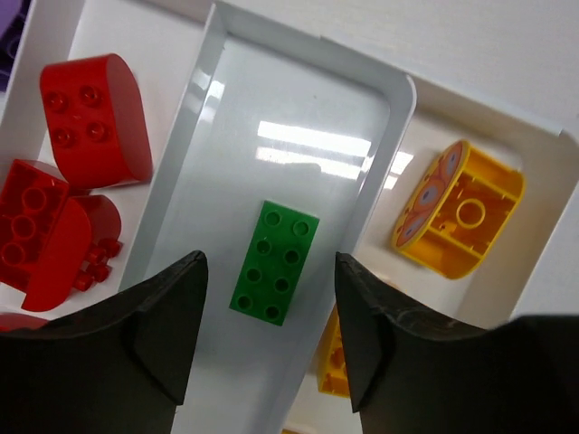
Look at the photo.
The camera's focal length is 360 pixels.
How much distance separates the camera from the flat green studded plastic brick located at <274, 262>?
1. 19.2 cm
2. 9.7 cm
1. 19.2 cm
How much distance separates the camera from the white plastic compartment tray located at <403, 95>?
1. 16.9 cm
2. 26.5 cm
1. 16.9 cm
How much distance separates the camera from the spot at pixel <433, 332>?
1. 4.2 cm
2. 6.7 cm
2. 6.7 cm
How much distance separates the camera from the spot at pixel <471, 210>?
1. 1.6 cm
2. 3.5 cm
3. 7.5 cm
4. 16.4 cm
4. 16.4 cm
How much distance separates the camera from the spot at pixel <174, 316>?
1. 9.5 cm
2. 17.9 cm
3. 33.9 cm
1. 9.5 cm
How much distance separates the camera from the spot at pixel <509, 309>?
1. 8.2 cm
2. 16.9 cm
2. 16.9 cm
